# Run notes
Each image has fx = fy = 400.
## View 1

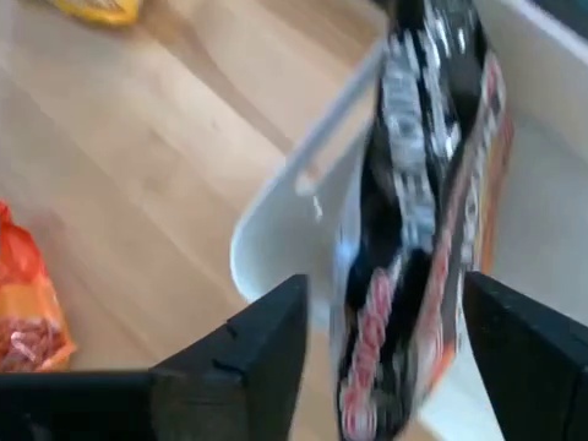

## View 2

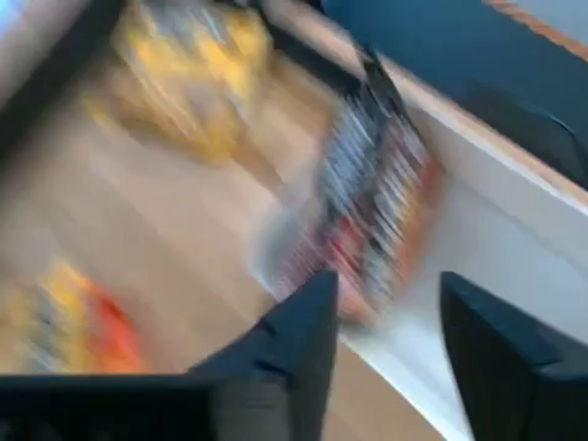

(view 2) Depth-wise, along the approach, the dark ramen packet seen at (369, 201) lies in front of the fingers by 82 millimeters.
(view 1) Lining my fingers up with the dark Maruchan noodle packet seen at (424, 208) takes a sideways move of 9 millimeters to the right.
